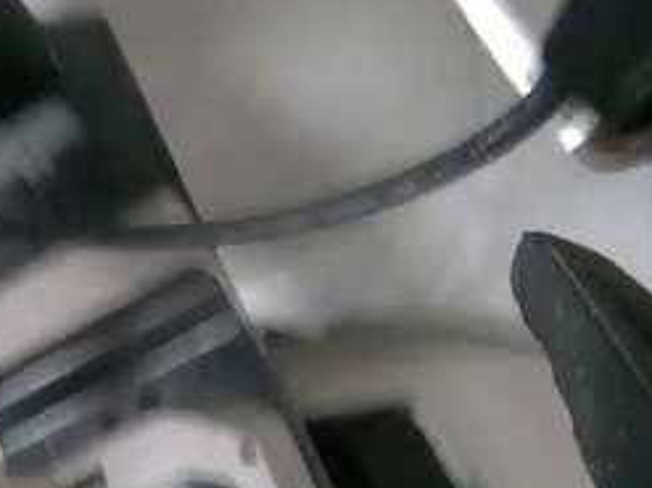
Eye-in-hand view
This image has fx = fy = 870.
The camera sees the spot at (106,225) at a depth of 17.9 in.
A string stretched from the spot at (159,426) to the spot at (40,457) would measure 2.6 in.
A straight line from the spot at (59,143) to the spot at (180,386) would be 7.0 in long.
